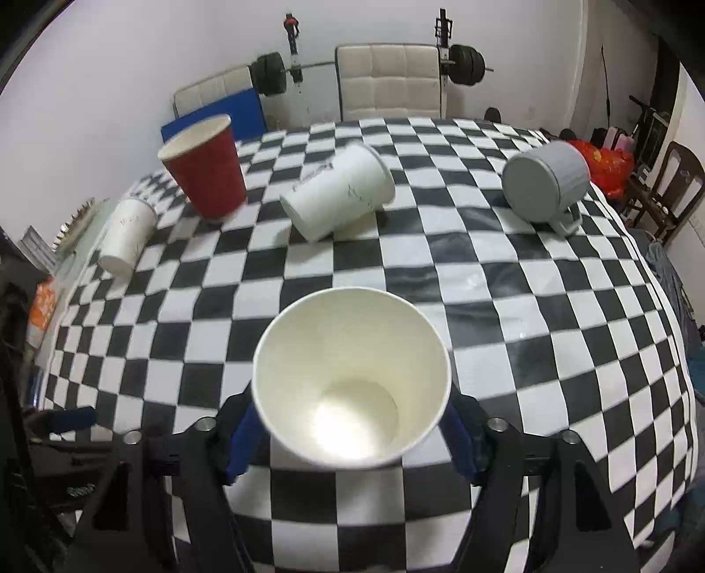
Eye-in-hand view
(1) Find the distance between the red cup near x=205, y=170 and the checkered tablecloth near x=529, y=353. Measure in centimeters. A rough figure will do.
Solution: 33 cm
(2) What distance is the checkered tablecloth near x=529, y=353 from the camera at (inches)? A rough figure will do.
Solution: 7 in
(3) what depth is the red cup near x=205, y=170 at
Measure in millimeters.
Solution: 218 mm
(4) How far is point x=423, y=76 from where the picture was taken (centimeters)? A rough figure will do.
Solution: 73 cm
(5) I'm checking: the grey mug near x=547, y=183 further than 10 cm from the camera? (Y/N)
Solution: Y
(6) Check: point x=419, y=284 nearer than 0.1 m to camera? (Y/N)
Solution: N
